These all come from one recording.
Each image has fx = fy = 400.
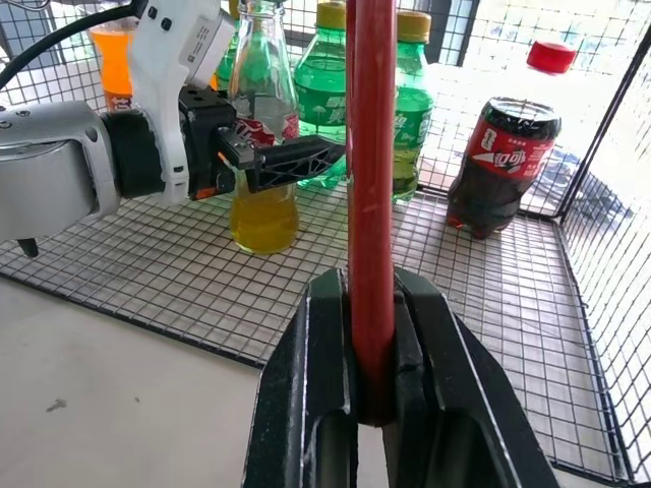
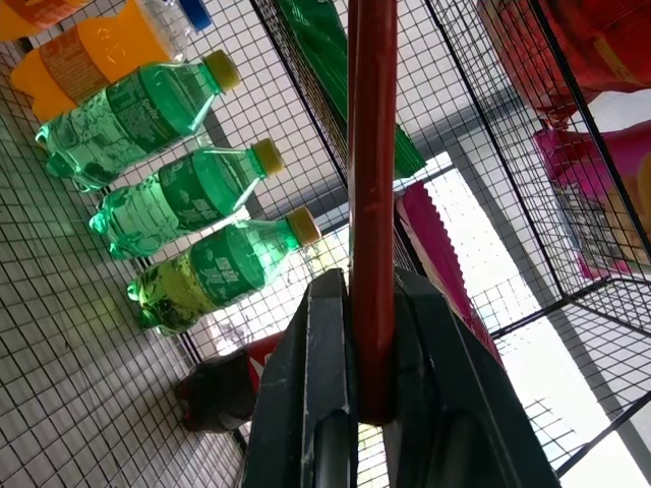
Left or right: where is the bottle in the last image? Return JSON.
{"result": "left"}
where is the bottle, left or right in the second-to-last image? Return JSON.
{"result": "right"}
